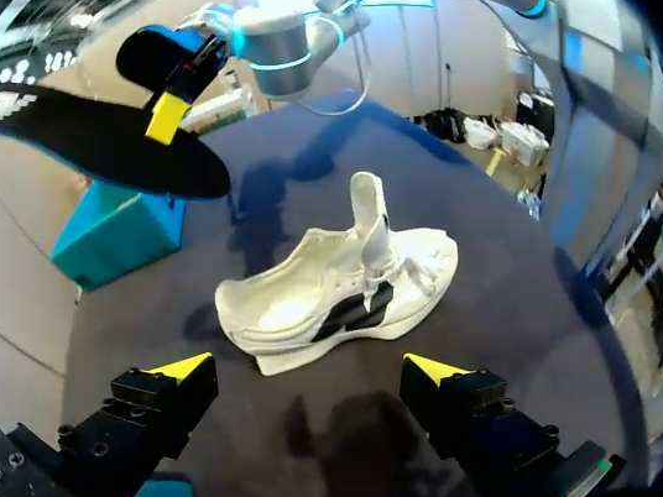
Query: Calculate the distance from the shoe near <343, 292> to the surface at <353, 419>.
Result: 142 millimeters
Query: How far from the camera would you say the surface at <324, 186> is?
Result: 504 millimeters.
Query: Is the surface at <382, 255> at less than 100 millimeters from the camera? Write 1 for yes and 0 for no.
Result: 0
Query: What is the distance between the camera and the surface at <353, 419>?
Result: About 233 millimeters.
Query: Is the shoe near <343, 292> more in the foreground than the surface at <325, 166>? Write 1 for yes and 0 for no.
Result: 1
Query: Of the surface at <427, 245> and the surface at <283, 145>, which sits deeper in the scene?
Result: The surface at <283, 145> is the farther one.
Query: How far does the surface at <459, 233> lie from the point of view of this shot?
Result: The depth is 381 millimeters.
